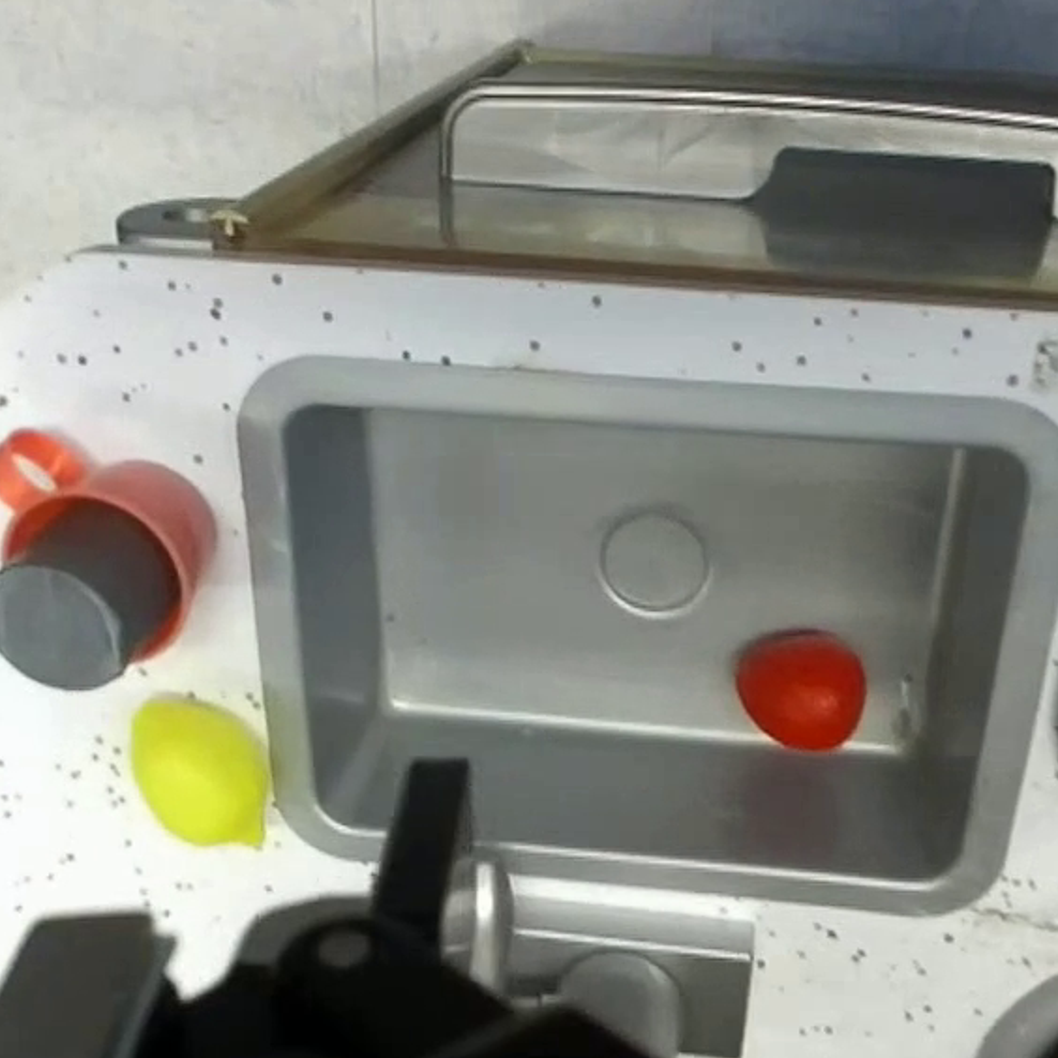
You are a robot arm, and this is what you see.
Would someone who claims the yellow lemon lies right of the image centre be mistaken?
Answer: Yes.
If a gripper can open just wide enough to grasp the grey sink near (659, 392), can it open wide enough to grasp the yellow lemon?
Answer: Yes.
